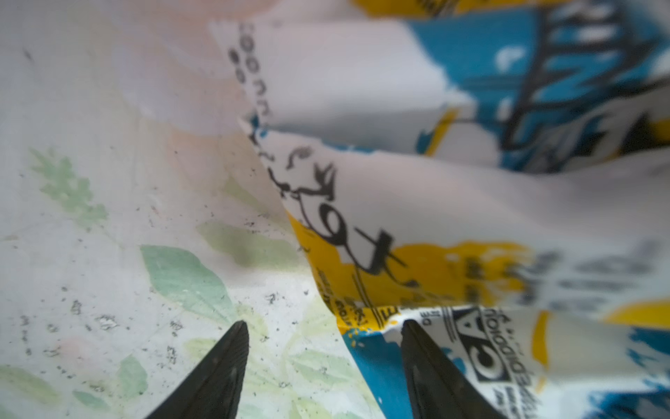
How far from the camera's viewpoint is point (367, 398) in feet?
0.441

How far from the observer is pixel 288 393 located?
0.447 feet

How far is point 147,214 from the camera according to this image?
0.101 metres

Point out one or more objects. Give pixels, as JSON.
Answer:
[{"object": "printed garment", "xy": [434, 203]}]

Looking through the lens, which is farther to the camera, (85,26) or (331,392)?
(331,392)

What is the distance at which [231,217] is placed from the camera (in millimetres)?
100

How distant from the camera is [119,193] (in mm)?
98

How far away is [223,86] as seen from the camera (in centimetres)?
8.3

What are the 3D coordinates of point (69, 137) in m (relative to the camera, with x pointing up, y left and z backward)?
(0.023, 0.100, -0.091)

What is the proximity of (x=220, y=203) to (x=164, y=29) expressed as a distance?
0.191 ft

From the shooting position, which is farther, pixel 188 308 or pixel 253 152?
pixel 188 308

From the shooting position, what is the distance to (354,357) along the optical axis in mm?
113

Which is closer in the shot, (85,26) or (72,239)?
(85,26)

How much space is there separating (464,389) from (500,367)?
4.8 cm

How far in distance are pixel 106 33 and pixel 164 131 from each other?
32 mm

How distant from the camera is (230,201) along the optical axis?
97mm

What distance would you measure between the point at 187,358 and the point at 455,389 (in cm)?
13.4

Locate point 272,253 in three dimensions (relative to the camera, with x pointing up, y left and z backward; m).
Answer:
(-0.021, 0.024, -0.105)
